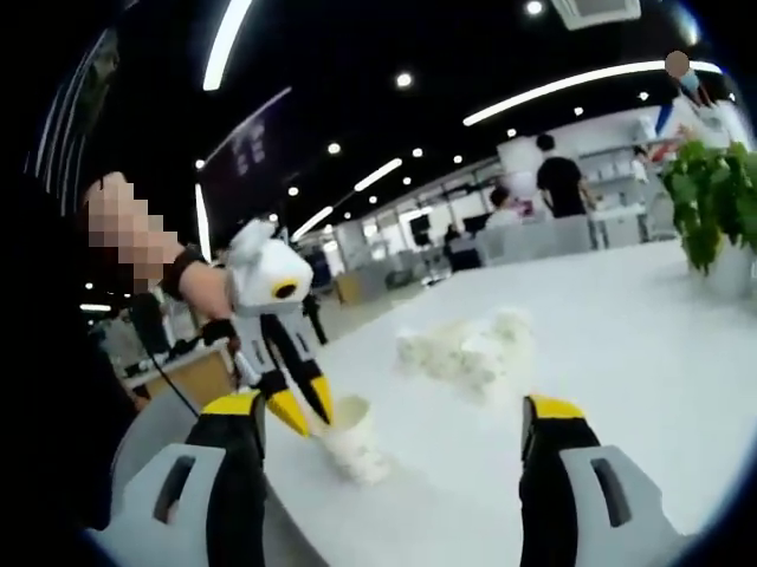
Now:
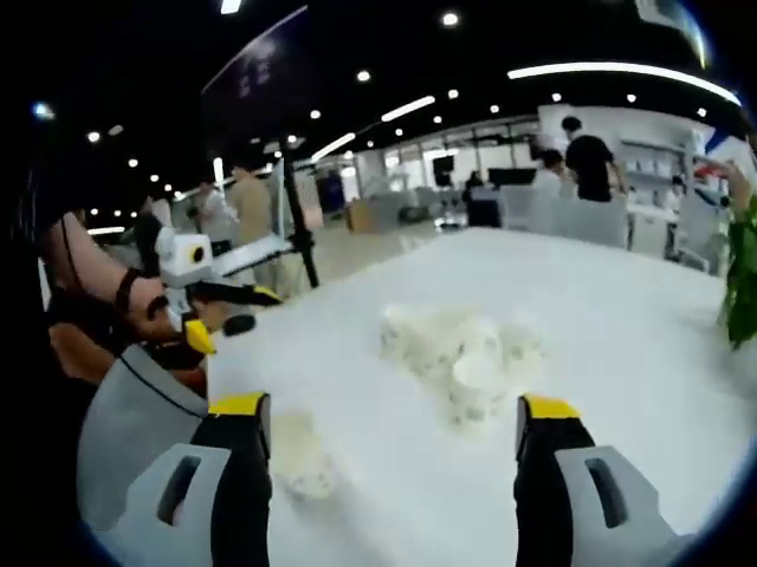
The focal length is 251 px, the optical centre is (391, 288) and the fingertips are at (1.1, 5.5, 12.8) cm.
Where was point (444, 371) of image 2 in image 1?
[455, 366]
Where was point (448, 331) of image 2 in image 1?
[453, 332]
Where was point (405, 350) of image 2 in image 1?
[420, 358]
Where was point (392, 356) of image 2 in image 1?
[410, 367]
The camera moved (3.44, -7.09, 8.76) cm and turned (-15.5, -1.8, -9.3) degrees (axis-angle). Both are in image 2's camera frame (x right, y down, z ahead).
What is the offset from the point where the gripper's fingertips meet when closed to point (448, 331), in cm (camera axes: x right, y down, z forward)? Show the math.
In image 1: (453, 332)
Lens distortion: small
Corrected for the turn = (453, 332) rotated by (15.5, 1.8, 9.3) degrees = (458, 274)
Shift in y = 274 − 331 = -57 px
Pixels from centre = 274 − 288 = -14 px
Depth = (focal length × move down − pixels from centre × move ahead) ÷ shift = (251 × (-7.09) − (-14) × 8.76) ÷ (-57) = (-1779.59 − (-122.64)) ÷ (-57) = -1656.95 ÷ (-57) = 29.1 cm
Right of the camera ≈ 6.8 cm
Down from the camera ≈ 5.1 cm
From the fingertips = (right, down, depth) − fingertips = (6.8, 5.1, 29.1) − (1.1, 5.5, 12.8) = (5.7, -0.4, 16.3) cm
Would closing now pinch that exact spot? no
